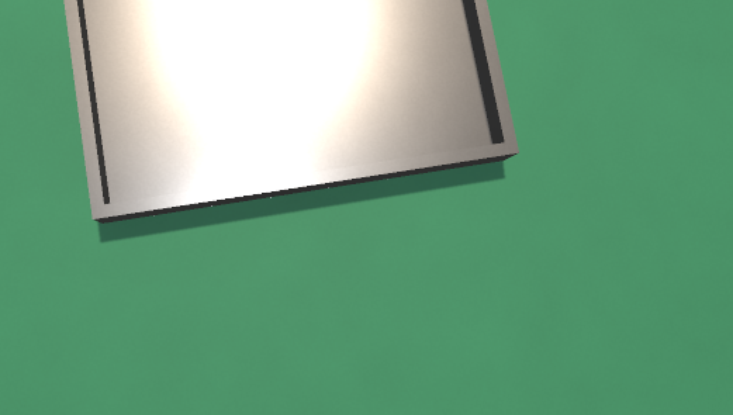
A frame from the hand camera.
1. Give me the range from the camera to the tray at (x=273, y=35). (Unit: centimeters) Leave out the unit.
17.0
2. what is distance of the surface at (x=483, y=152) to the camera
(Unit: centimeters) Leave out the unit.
16.9
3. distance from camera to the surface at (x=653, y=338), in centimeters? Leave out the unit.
18.3
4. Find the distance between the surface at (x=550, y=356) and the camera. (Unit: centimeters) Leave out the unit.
17.7
